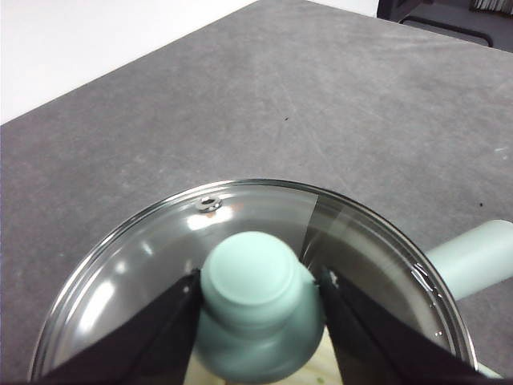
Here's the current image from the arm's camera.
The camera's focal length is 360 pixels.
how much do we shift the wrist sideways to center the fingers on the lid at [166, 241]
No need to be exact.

Compared with the fingertips, the lid at [166, 241] sits off to the side by 0.05 metres to the left.

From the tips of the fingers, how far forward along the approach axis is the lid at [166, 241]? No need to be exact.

The axial distance from the jaws to the lid at [166, 241] is 0.05 metres.

